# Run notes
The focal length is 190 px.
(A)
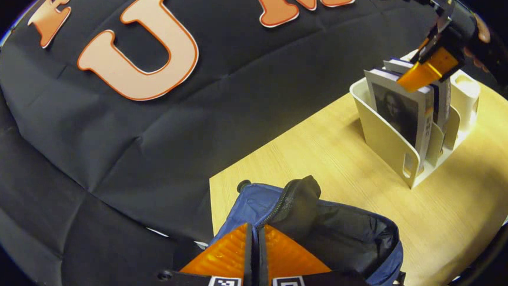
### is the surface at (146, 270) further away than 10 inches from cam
Yes.

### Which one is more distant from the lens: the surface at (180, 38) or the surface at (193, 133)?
The surface at (193, 133).

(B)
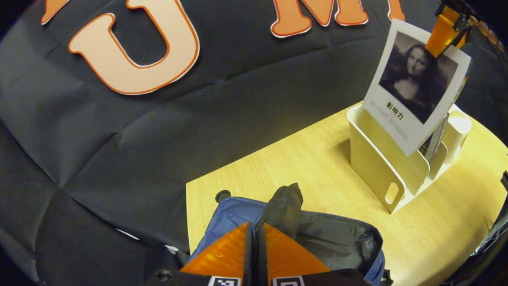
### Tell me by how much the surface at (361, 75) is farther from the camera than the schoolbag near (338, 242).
~12.0 inches.

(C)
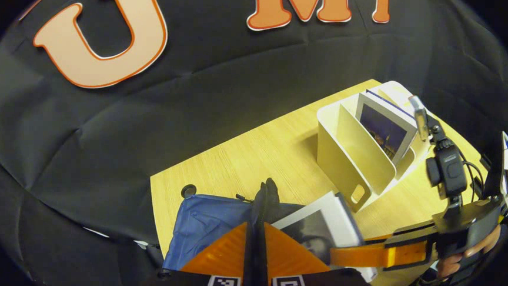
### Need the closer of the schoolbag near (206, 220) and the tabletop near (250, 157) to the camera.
The schoolbag.

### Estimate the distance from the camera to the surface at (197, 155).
~26.1 inches.

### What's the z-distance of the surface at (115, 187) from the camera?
~19.9 inches.

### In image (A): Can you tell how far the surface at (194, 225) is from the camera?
~28.7 inches.

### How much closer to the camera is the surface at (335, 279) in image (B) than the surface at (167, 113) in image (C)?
16.4 inches.

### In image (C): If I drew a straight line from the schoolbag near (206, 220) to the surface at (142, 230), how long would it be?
~20.7 inches.

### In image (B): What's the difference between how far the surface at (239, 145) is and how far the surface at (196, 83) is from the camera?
~8.0 inches.

